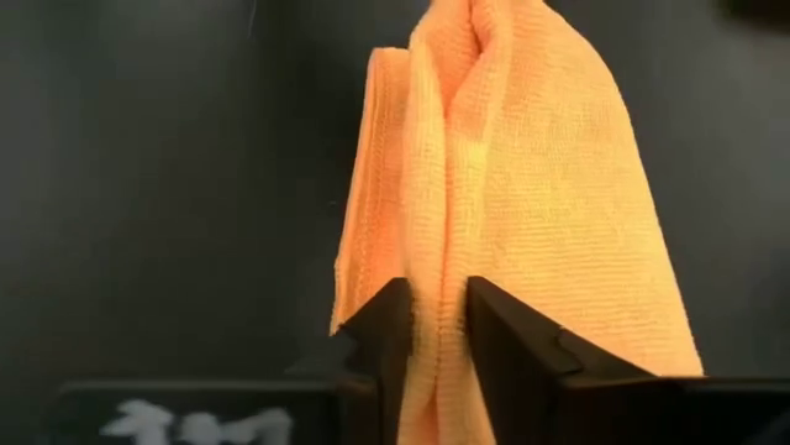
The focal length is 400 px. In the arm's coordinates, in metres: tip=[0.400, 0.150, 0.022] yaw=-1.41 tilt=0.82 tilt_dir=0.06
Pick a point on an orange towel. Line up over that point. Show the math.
Orange towel: at (435, 267)
Where the gripper would land: (435, 291)
Offset right in the image ≈ -0.001 m
Offset up in the image ≈ 0.004 m
Image right, in the arm's axes = (cos(yaw), sin(yaw)) = (cos(-1.41), sin(-1.41)) = (0.160, -0.987)
Image up, in the arm's axes = (-sin(yaw), cos(yaw)) = (0.987, 0.160)
Move = offset right · image right + offset up · image up = -0.001 · (0.160, -0.987) + 0.004 · (0.987, 0.160) = (0.004, 0.002) m
New position = tip + move = (0.400, 0.150) + (0.004, 0.002) = (0.404, 0.152) m
Length of the move = √(0.004² + 0.002²) = 0.004 m
Lined up before moving (within 0.02 m)? 0.004 < 0.02, so yes
